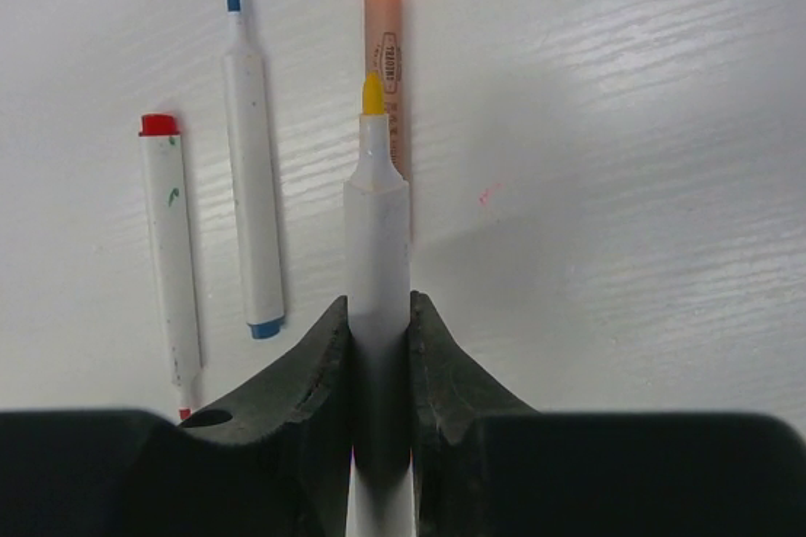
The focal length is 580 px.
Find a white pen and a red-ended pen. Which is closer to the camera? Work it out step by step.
White pen: pixel (376, 232), depth ≈ 11.1 cm
Red-ended pen: pixel (170, 246), depth ≈ 19.7 cm
Comparison: 11.1 < 19.7
Closer: white pen
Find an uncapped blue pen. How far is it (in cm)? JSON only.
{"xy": [252, 172], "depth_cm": 18.5}
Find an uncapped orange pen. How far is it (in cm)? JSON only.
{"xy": [384, 12], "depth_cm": 16.6}
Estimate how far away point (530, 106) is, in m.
0.17
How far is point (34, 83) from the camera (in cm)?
19.9
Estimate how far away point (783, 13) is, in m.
0.15
